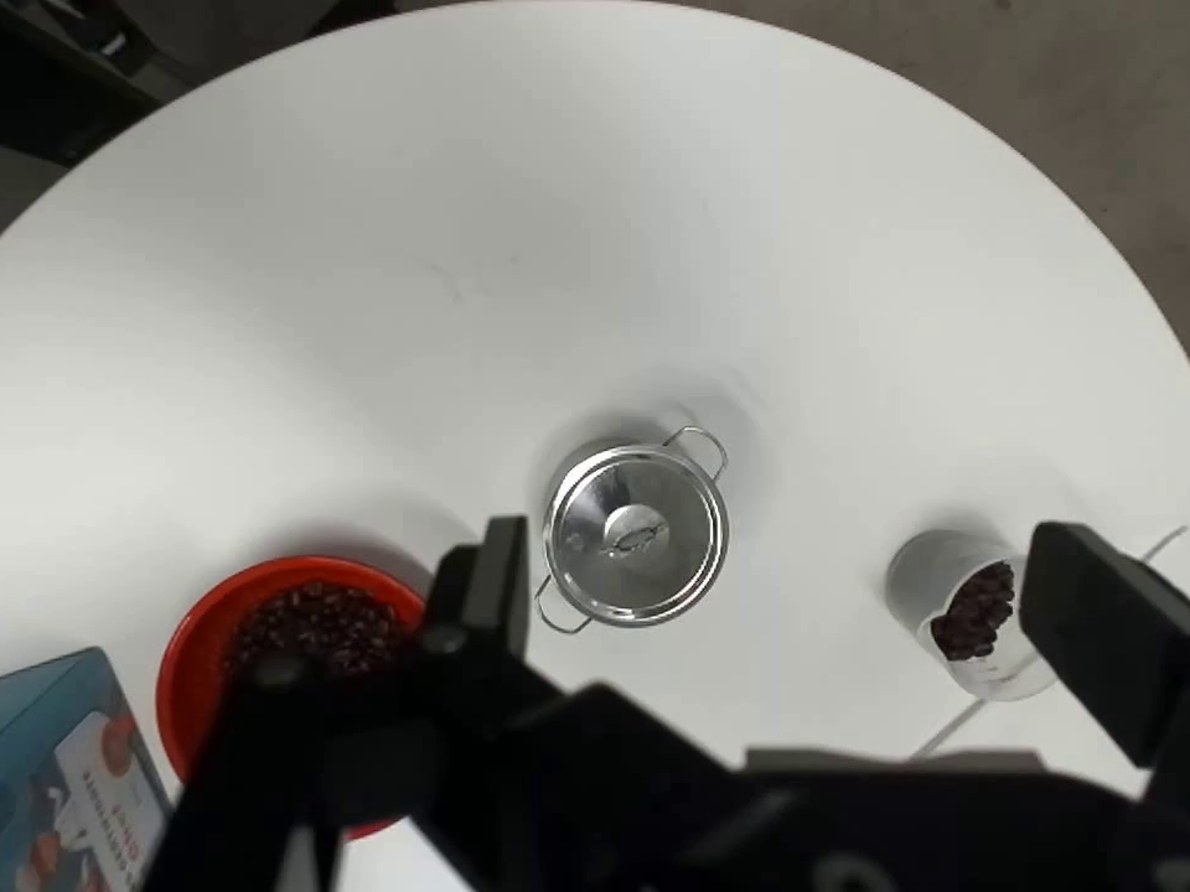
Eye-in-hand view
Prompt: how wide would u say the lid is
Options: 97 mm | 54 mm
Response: 97 mm

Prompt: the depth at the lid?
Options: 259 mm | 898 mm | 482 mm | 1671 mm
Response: 482 mm

